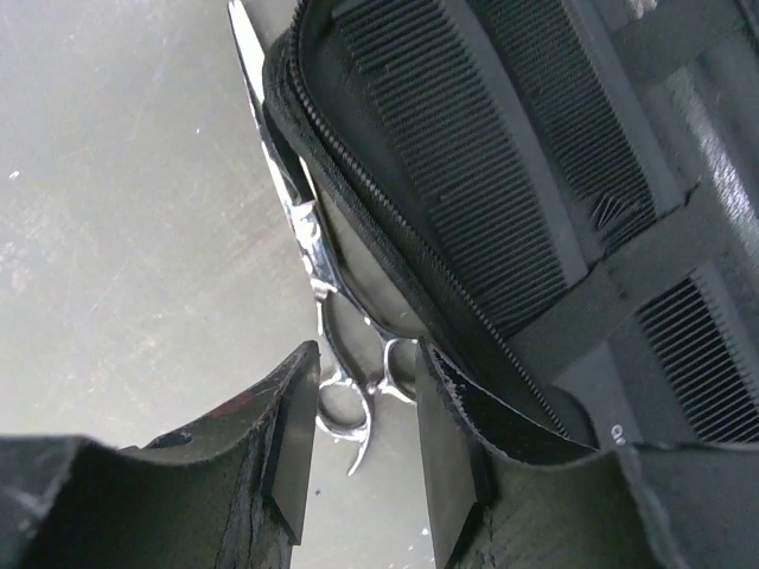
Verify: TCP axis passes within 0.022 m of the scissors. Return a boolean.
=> False
